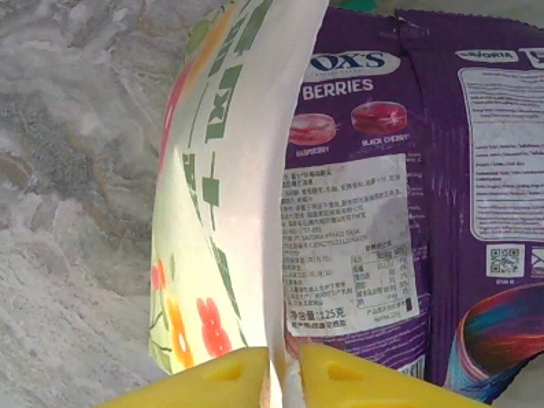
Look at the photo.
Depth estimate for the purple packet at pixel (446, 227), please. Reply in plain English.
18 centimetres from the camera.
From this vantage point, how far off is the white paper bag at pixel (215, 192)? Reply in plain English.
About 13 centimetres from the camera.
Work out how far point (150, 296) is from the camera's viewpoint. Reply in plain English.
It's 34 centimetres away.
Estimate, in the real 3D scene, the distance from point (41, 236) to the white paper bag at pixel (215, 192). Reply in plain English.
approx 22 centimetres
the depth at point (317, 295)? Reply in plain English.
18 centimetres, roughly.
